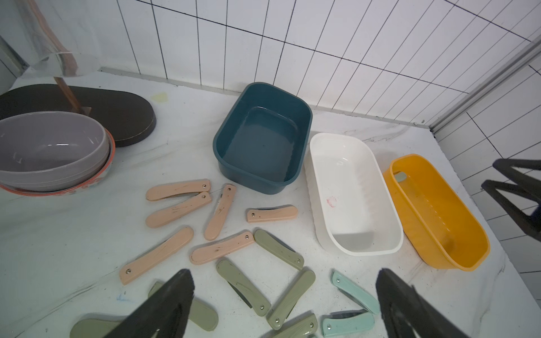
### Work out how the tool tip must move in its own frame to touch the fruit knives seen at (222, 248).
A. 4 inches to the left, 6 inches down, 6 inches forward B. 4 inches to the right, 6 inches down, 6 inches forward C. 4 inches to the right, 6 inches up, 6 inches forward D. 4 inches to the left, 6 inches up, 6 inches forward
A

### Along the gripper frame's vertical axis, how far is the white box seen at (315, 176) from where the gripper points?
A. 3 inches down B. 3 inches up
A

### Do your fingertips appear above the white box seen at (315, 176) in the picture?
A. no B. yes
A

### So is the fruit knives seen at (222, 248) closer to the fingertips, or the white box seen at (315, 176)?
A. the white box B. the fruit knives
B

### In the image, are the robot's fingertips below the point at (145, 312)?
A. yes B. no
B

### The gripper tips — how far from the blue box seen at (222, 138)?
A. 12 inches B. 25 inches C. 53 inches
A

